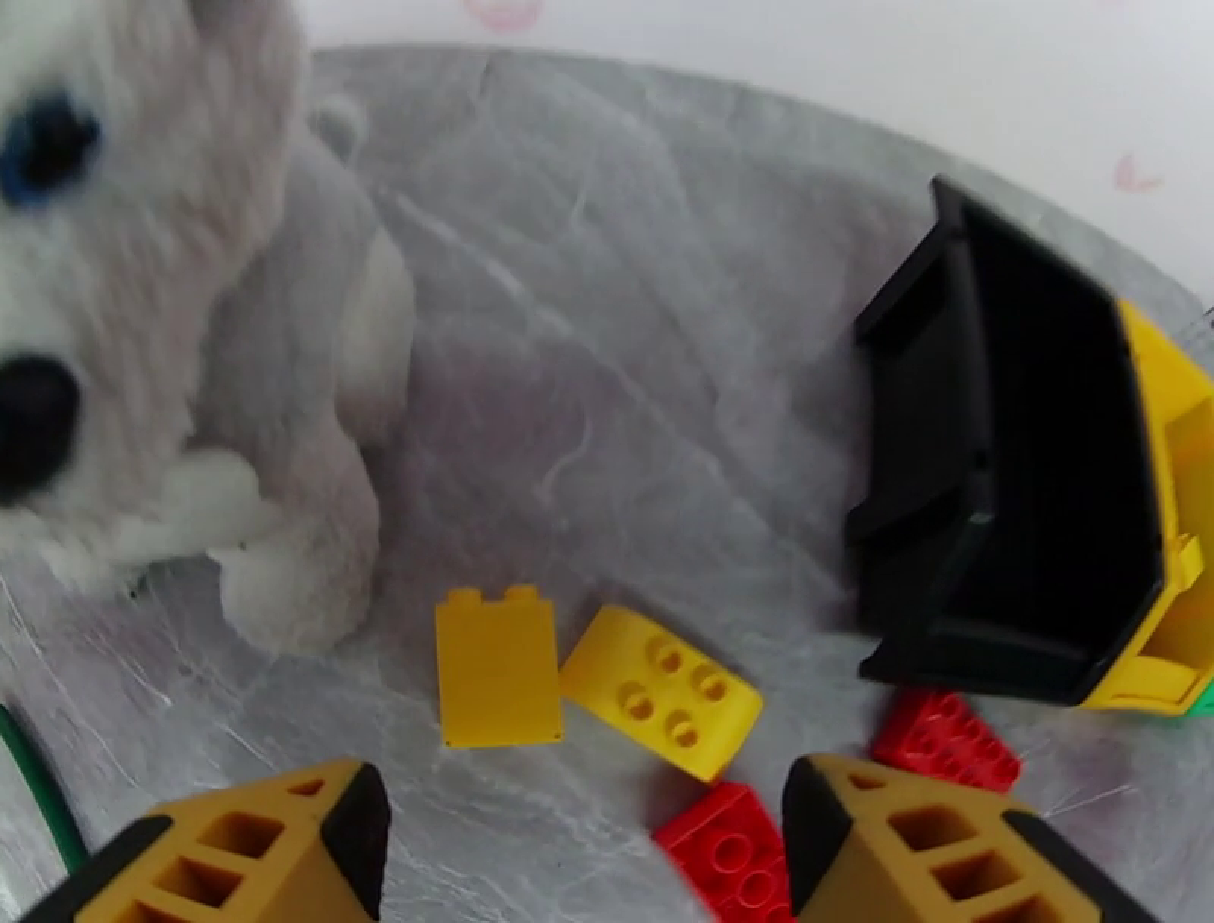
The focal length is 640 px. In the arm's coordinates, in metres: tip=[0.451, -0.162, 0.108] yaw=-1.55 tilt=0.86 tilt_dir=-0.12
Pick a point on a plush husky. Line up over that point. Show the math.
Plush husky: pixel (167, 348)
Spot straight below the gripper: (540, 749)
Offset right in the image ≈ -0.060 m
Offset up in the image ≈ 0.048 m
Image right, in the arm's axes = (cos(yaw), sin(yaw)) = (cos(-1.55), sin(-1.55)) = (0.021, -1.000)
Image up, in the arm's axes = (-sin(yaw), cos(yaw)) = (1.000, 0.021)
Move = offset right · image right + offset up · image up = -0.060 · (0.021, -1.000) + 0.048 · (1.000, 0.021) = (0.047, 0.061) m
Goal = tip + move = (0.451, -0.162) + (0.047, 0.061) = (0.498, -0.101) m
Distance to move = √(0.047² + 0.061²) = 0.077 m
Lined up before moving (within 0.02 m)? 0.077 ≥ 0.02, so no
